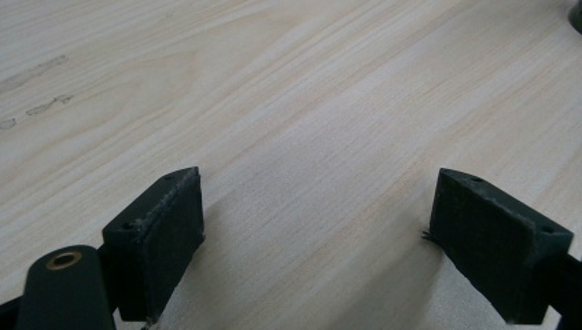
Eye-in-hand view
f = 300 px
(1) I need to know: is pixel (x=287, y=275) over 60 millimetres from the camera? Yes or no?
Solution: Yes.
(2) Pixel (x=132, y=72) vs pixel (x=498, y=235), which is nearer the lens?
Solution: In the depth comparison of pixel (x=132, y=72) and pixel (x=498, y=235), the closer one is pixel (x=498, y=235).
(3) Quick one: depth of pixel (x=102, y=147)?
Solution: The camera sees pixel (x=102, y=147) at a depth of 120 millimetres.
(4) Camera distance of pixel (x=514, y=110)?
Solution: The range from the camera to pixel (x=514, y=110) is 130 millimetres.
